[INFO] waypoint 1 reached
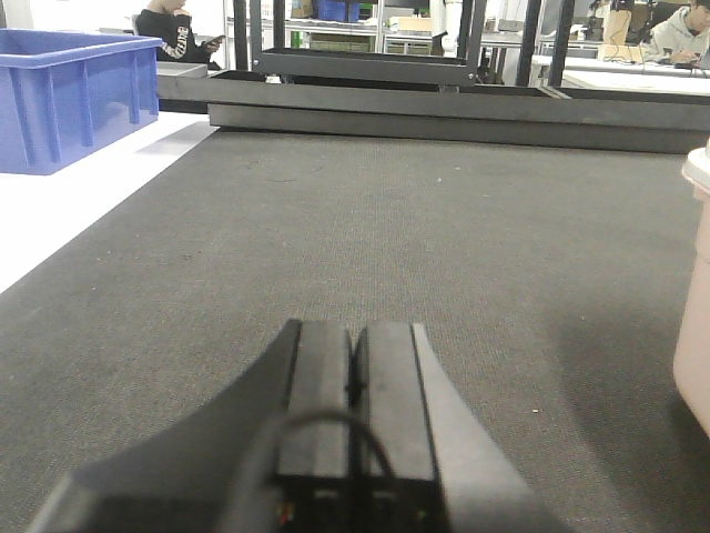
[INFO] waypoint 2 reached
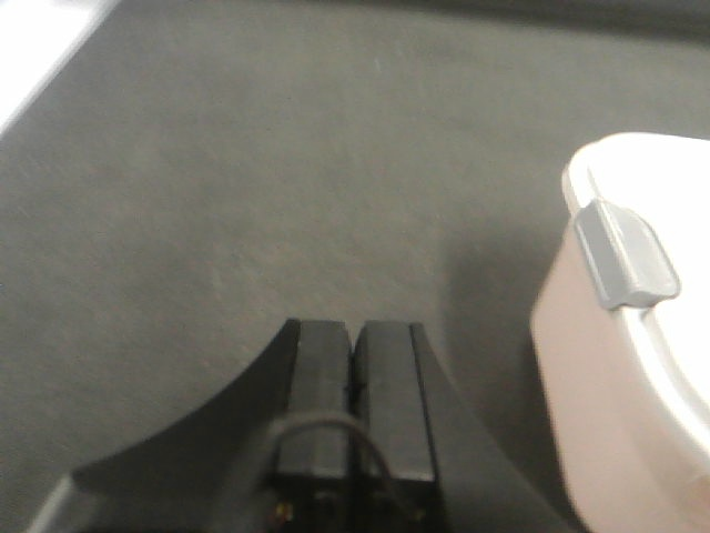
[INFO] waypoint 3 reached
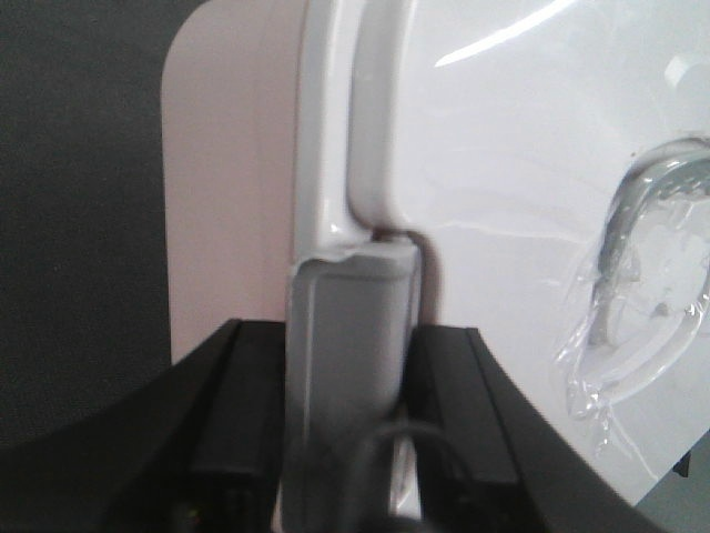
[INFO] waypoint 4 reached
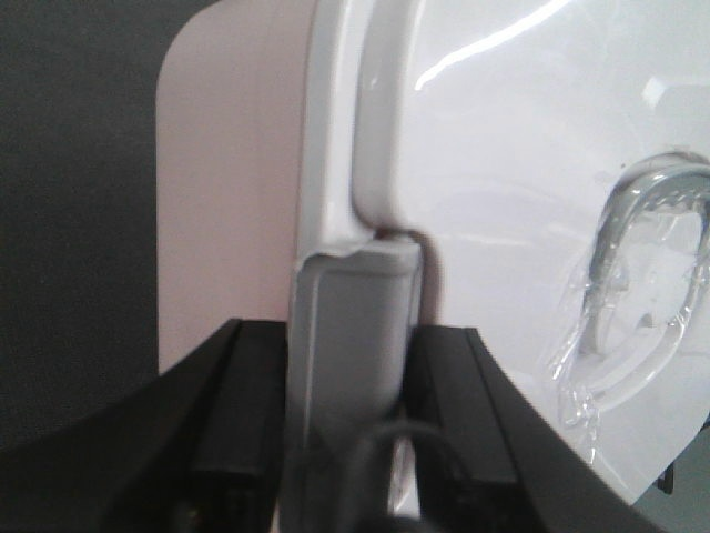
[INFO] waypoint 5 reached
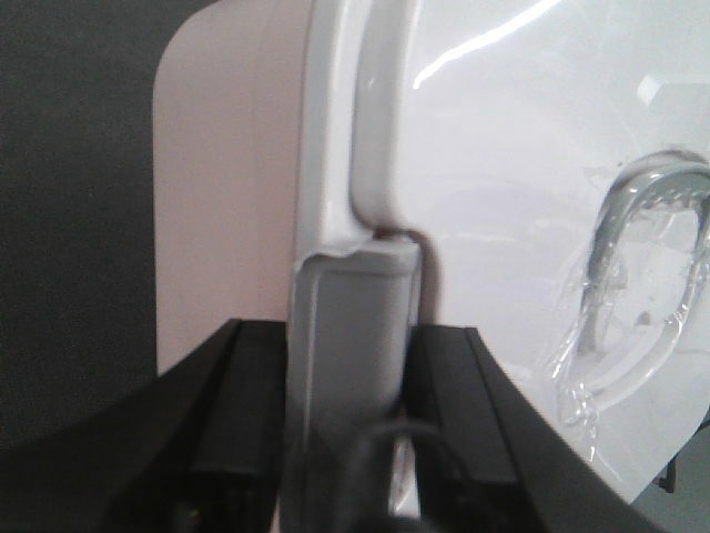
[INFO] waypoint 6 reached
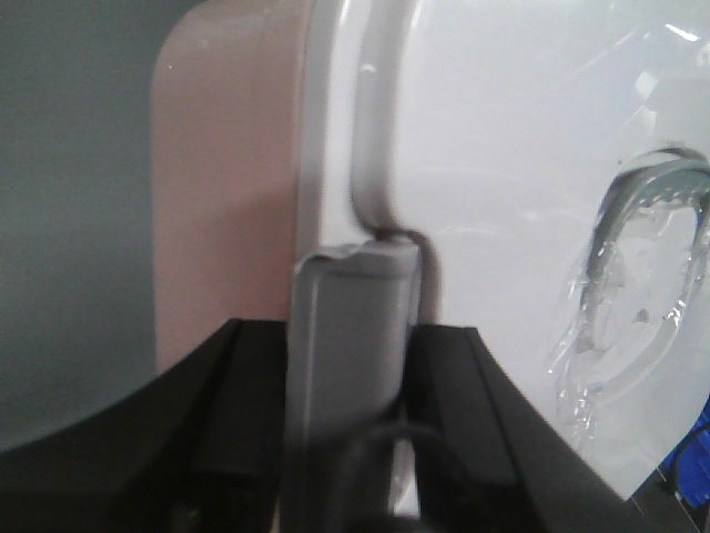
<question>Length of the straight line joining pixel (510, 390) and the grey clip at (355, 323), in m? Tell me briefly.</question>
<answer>approx 0.027 meters</answer>
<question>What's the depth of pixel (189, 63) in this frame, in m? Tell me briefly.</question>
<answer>0.116 meters.</answer>
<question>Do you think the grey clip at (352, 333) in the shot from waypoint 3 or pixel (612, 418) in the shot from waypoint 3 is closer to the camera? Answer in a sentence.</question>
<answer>The grey clip at (352, 333) in the shot from waypoint 3 is nearer the lens.</answer>
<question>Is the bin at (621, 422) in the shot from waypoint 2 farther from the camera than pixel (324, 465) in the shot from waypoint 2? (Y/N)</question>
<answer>Y</answer>
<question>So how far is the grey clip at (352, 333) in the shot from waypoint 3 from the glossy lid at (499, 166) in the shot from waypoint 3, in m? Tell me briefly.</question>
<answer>roughly 0.047 meters</answer>
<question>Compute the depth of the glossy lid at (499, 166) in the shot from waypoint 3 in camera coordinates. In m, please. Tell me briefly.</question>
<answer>Maybe 0.111 meters.</answer>
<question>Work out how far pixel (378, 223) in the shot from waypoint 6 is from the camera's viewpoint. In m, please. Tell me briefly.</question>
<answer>0.104 meters, roughly.</answer>
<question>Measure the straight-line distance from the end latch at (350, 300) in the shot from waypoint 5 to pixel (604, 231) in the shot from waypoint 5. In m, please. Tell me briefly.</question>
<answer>Close to 0.083 meters.</answer>
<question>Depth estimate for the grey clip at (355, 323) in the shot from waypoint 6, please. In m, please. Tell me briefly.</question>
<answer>0.092 meters, roughly.</answer>
